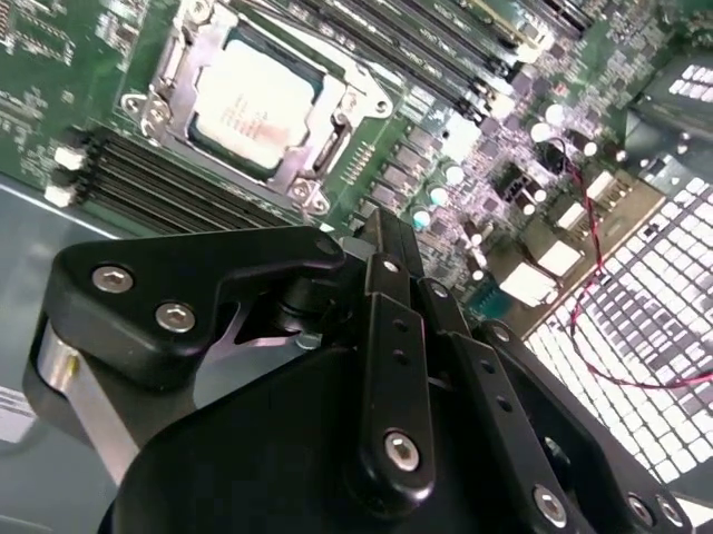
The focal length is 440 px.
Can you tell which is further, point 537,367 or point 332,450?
point 537,367

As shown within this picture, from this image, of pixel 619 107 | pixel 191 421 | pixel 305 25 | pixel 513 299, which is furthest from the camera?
pixel 513 299

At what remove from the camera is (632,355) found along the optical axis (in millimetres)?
292

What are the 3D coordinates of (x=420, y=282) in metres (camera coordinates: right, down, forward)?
(0.019, 0.005, 0.126)

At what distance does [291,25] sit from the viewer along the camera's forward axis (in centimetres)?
17.9

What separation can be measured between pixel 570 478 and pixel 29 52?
0.246 meters

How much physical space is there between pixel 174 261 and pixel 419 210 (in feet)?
0.501

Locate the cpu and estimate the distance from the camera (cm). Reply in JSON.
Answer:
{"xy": [254, 102], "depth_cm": 18.9}

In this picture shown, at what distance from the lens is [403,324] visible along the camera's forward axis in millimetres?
94

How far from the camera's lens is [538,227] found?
22.2 centimetres

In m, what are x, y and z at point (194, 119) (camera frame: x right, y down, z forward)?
(-0.071, -0.064, 0.195)

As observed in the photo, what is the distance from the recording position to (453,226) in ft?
0.758

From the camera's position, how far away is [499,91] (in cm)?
18.3

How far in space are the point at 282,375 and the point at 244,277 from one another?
24mm

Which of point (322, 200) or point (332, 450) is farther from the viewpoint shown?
point (322, 200)

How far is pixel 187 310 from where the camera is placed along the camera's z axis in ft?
0.244

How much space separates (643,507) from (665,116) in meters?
0.167

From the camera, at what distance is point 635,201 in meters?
0.197
